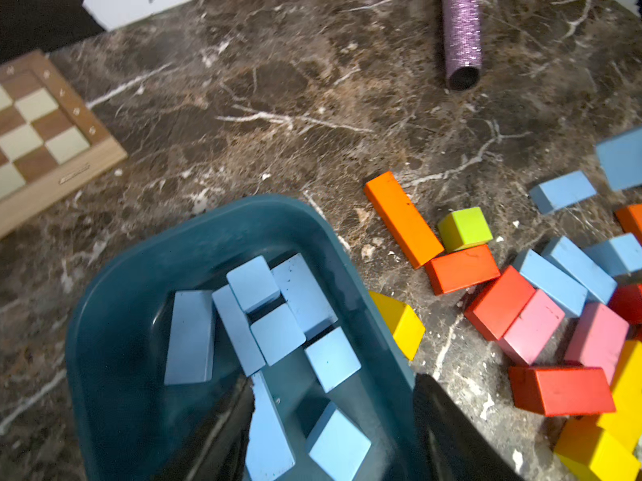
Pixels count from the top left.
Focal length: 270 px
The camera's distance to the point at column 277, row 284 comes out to 219 millimetres.
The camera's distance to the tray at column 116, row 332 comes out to 181 millimetres.
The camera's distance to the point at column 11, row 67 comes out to 250 millimetres.
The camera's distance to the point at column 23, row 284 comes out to 222 millimetres.
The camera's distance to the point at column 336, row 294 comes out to 212 millimetres.
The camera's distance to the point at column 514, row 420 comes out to 217 millimetres.
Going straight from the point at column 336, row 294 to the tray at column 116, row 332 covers 149 millimetres.
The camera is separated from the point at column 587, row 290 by 240 millimetres.
